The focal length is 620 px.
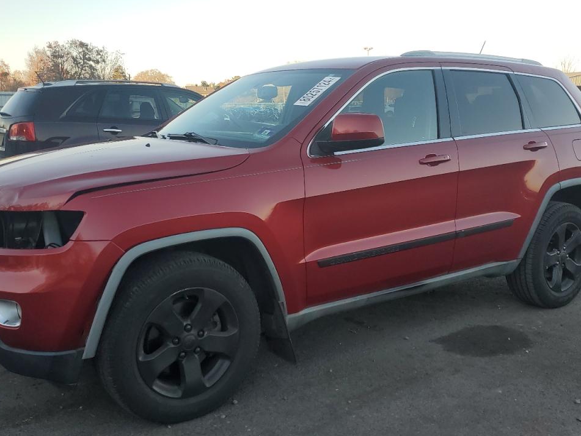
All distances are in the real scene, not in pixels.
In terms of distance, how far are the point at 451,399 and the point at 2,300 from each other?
7.81 ft

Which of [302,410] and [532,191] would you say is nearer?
[302,410]

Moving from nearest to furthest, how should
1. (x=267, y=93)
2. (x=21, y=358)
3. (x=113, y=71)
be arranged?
(x=21, y=358) < (x=267, y=93) < (x=113, y=71)

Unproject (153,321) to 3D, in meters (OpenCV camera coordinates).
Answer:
(-0.66, 0.50, 2.94)

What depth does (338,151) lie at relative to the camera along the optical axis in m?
3.47

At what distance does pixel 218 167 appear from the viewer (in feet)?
10.3

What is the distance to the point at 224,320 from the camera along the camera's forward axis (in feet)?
10.5

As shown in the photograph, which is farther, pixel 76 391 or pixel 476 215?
pixel 476 215

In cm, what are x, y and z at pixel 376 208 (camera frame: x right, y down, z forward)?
(50, -5, 366)

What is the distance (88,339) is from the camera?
281cm

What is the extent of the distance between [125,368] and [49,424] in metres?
0.62

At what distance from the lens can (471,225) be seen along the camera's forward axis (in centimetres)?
418

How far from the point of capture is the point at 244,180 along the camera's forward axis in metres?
3.16

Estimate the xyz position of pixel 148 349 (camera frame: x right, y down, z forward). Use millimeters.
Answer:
(-711, 656, 3062)

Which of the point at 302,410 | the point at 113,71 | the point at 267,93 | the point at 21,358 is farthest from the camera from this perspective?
the point at 113,71

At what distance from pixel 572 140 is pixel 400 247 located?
6.41 ft

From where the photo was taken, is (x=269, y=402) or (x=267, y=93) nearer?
(x=269, y=402)

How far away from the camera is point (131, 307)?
9.34ft

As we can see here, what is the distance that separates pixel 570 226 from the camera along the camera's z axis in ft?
16.1

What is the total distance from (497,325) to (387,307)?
834mm

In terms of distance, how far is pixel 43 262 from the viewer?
2702 millimetres

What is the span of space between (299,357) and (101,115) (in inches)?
204

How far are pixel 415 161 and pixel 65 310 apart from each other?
222cm
